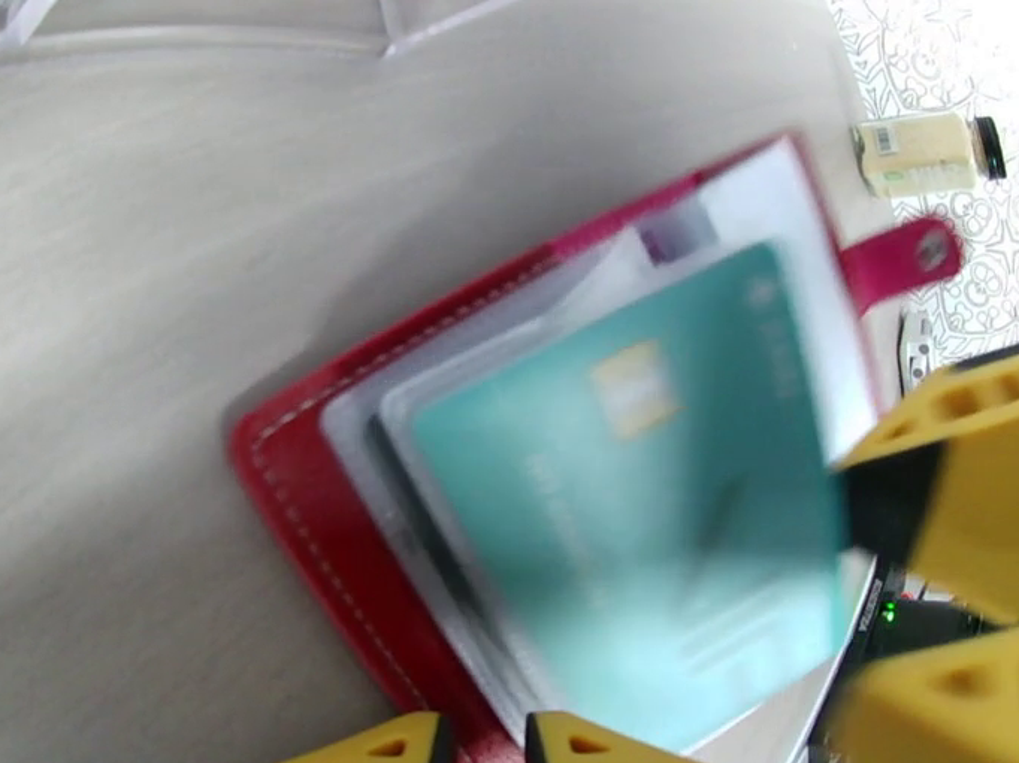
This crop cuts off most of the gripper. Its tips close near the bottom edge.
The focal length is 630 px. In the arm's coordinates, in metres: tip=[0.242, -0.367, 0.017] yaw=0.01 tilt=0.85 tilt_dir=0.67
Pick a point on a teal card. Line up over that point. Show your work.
Teal card: at (641, 508)
Spot straight below the gripper: (481, 755)
Offset right in the image ~ 0.009 m
Offset up in the image ~ 0.040 m
Image right, in the arm's axes = (cos(yaw), sin(yaw)) = (cos(0.01), sin(0.01)) = (1.000, 0.010)
Image up, in the arm's axes = (-sin(yaw), cos(yaw)) = (-0.010, 1.000)
Move = offset right * image right + offset up * image up = 0.009 * (1.000, 0.010) + 0.040 * (-0.010, 1.000) = (0.009, 0.040) m
New position = tip + move = (0.242, -0.367) + (0.009, 0.040) = (0.251, -0.327) m
Length of the move = sqrt(0.009**2 + 0.040**2) = 0.041 m
Lined up before moving (within 0.02 m)? 0.041 >= 0.02, so no
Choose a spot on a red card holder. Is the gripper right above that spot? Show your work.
Red card holder: at (290, 508)
Spot straight below the gripper: (481, 755)
Offset right in the image ~ -0.027 m
Offset up in the image ~ 0.040 m
Image right, in the arm's axes = (cos(yaw), sin(yaw)) = (cos(0.01), sin(0.01)) = (1.000, 0.010)
Image up, in the arm's axes = (-sin(yaw), cos(yaw)) = (-0.010, 1.000)
Move = offset right * image right + offset up * image up = -0.027 * (1.000, 0.010) + 0.040 * (-0.010, 1.000) = (-0.027, 0.040) m
New position = tip + move = (0.242, -0.367) + (-0.027, 0.040) = (0.215, -0.327) m
Length of the move = sqrt((-0.027)**2 + 0.040**2) = 0.048 m
Lined up (within 0.02 m)? 0.048 >= 0.02, so no
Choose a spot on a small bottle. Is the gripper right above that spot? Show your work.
Small bottle: at (918, 153)
Spot straight below the gripper: (481, 755)
Offset right in the image ~ 0.321 m
Offset up in the image ~ 0.230 m
Image right, in the arm's axes = (cos(yaw), sin(yaw)) = (cos(0.01), sin(0.01)) = (1.000, 0.010)
Image up, in the arm's axes = (-sin(yaw), cos(yaw)) = (-0.010, 1.000)
Move = offset right * image right + offset up * image up = 0.321 * (1.000, 0.010) + 0.230 * (-0.010, 1.000) = (0.319, 0.233) m
New position = tip + move = (0.242, -0.367) + (0.319, 0.233) = (0.561, -0.134) m
Length of the move = sqrt(0.319**2 + 0.233**2) = 0.395 m
Lined up (within 0.02 m)? 0.395 >= 0.02, so no
